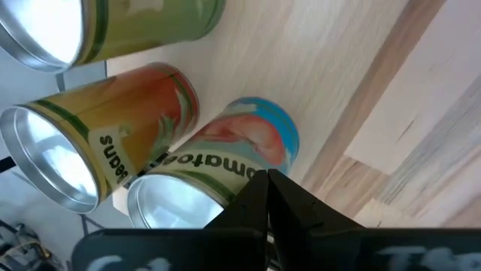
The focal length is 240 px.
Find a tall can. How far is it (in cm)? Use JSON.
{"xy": [86, 135], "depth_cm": 11.9}
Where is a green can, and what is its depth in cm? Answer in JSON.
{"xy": [61, 34], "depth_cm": 9.2}
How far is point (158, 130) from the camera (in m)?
0.16
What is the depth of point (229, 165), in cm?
11.2
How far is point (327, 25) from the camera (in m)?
0.14
